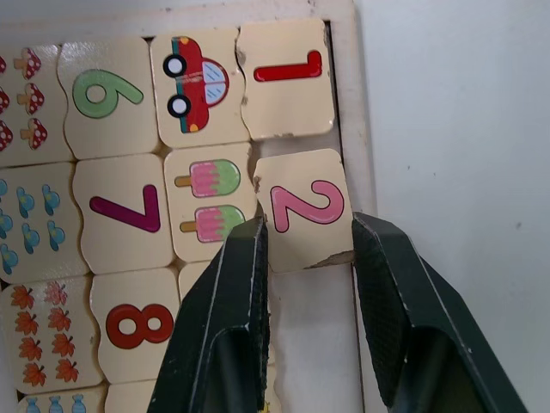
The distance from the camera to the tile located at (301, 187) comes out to 10 centimetres.
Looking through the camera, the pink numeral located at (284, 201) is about 10 centimetres away.
